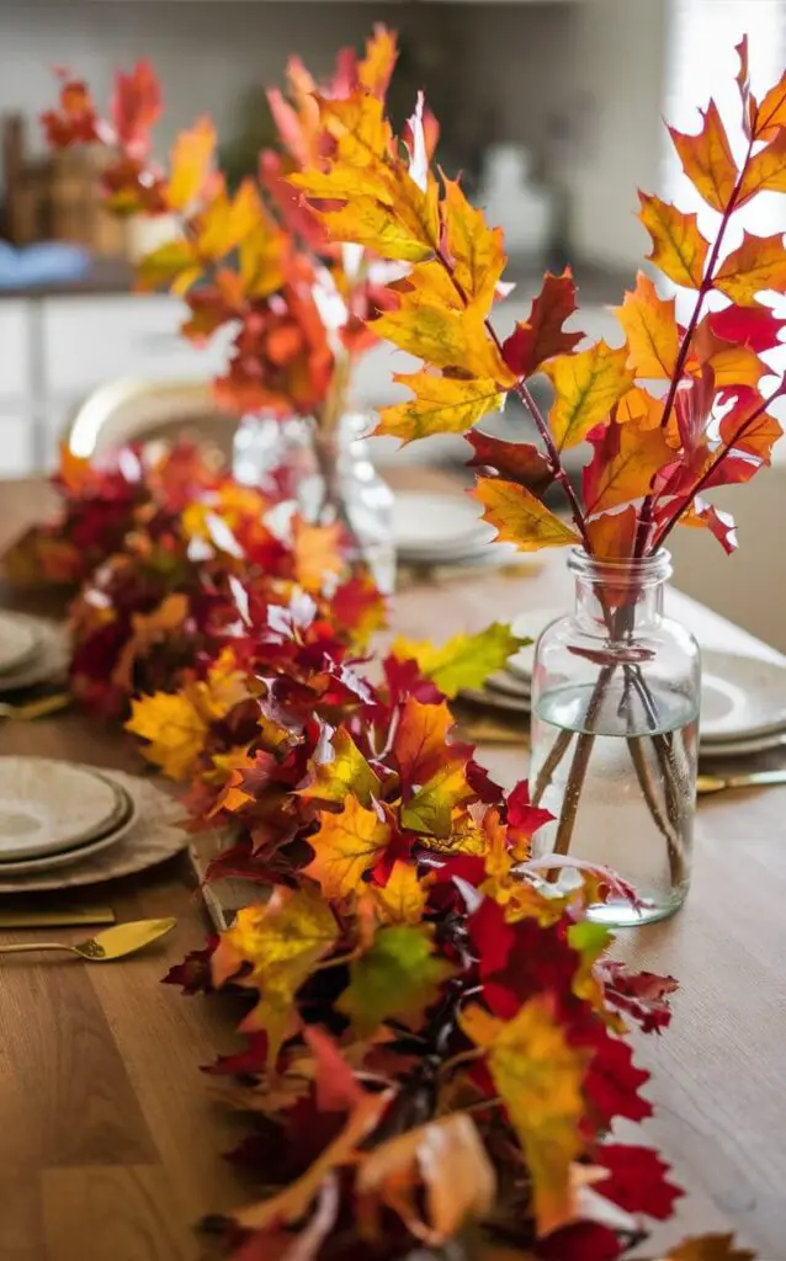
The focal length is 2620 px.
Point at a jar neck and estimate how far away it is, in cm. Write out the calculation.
Position in the image: (620, 592)
Edges: (575, 599), (664, 588)
Apparent size = sqrt((664 - 575)^2 + (599 - 588)^2) = 90 px
Actual size: about 5.1 cm
Distance from the camera = focal length * actual size / apparent size = 2620 * 5.1 / 90 = 148.5 cm
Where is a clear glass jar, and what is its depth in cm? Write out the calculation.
Position in the image: (619, 734)
Edges: (609, 563), (628, 926)
Apparent size = sqrt((628 - 609)^2 + (926 - 563)^2) = 363 px
Actual size: about 21.3 cm
Distance from the camera = focal length * actual size / apparent size = 2620 * 21.3 / 363 = 153.7 cm
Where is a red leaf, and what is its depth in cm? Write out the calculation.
Position in the image: (543, 326)
Edges: (518, 374), (572, 275)
Apparent size = sqrt((572 - 518)^2 + (374 - 275)^2) = 113 px
Actual size: about 6.1 cm
Distance from the camera = focal length * actual size / apparent size = 2620 * 6.1 / 113 = 141.4 cm
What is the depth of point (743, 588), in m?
2.702
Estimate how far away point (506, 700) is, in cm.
191.2
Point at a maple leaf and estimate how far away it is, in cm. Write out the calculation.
Position in the image: (536, 1097)
Edges: (519, 1011), (567, 1220)
Apparent size = sqrt((567 - 519)^2 + (1220 - 1011)^2) = 214 px
Actual size: about 9.4 cm
Distance from the camera = focal length * actual size / apparent size = 2620 * 9.4 / 214 = 115.1 cm
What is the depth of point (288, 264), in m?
2.100
